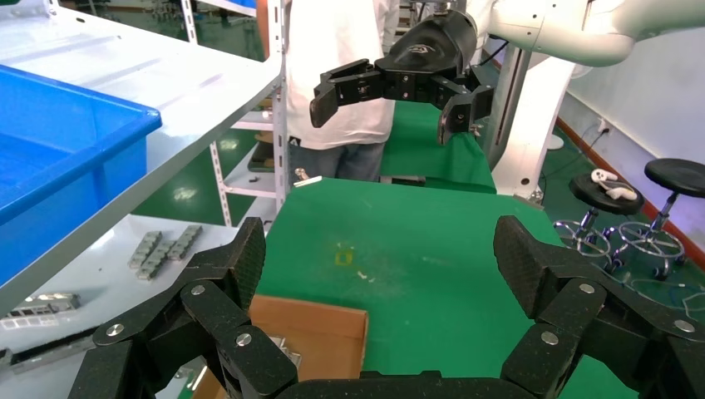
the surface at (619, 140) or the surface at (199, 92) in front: The surface at (199, 92).
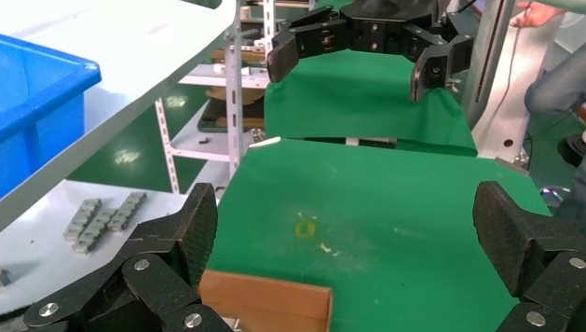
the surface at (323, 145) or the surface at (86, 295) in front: The surface at (86, 295).
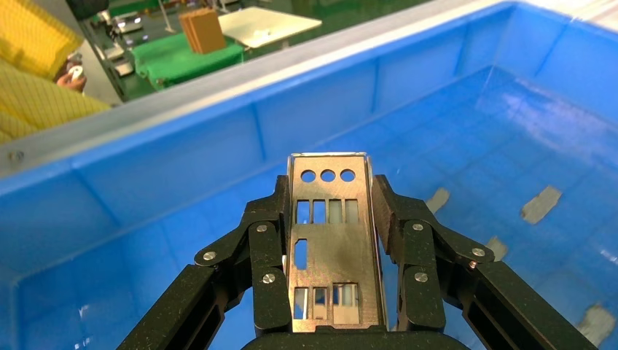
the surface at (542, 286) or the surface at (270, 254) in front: The surface at (270, 254).
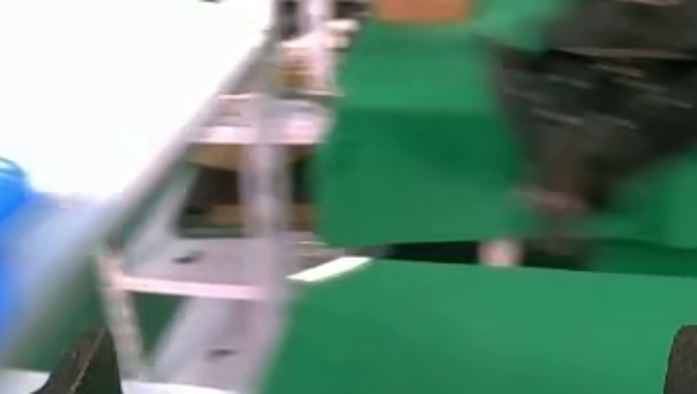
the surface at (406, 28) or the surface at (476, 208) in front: The surface at (476, 208).
